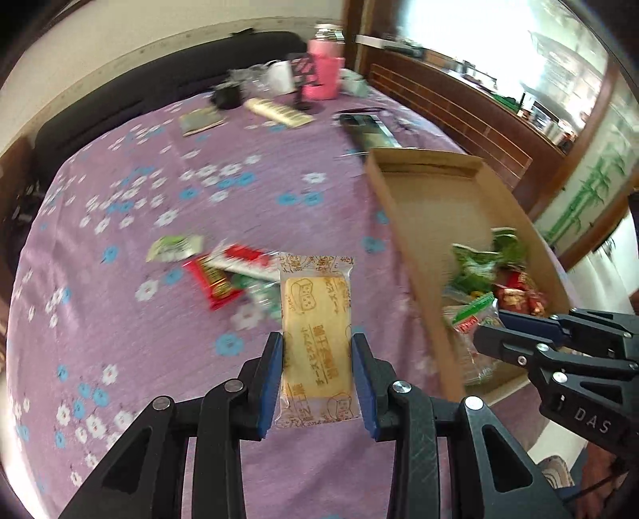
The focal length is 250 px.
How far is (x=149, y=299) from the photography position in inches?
7.68

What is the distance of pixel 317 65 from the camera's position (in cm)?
35.3

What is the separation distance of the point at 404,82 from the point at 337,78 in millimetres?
772

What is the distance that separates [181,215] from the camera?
0.248 meters

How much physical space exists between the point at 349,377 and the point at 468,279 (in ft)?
0.510

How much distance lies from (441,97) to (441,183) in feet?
2.726

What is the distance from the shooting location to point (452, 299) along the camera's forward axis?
212 mm

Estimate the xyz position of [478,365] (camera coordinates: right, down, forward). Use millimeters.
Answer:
(106, 59, 127)

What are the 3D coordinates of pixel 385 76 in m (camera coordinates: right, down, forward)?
(0.367, -1.037, 0.935)

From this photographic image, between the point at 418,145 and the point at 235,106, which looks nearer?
the point at 418,145

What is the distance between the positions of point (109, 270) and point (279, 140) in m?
0.299

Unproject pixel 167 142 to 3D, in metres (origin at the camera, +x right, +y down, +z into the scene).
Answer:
(-0.268, -0.237, 0.334)

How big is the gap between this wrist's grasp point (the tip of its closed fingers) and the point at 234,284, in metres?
0.097

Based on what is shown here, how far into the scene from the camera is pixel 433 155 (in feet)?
0.936

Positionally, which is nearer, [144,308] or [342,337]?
[342,337]

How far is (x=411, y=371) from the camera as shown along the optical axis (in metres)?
0.179

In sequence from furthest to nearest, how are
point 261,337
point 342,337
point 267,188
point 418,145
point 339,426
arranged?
point 418,145, point 267,188, point 261,337, point 339,426, point 342,337

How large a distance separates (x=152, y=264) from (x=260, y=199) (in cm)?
14.0

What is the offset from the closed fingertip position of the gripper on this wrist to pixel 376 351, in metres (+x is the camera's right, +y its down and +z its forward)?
(0.050, 0.028, 0.058)

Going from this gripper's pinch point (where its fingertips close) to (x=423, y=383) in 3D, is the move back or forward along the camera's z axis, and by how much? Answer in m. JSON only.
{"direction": "forward", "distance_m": 0.043}

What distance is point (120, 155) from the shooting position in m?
0.322

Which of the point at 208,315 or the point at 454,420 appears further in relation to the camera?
the point at 208,315

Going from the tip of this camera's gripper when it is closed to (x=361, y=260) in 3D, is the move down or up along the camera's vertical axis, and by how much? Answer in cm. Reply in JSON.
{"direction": "up", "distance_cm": 4.8}

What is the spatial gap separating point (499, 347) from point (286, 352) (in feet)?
0.385

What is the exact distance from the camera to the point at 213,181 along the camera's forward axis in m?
0.278

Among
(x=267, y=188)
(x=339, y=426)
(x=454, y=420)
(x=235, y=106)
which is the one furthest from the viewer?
(x=235, y=106)

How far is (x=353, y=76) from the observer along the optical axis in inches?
19.76
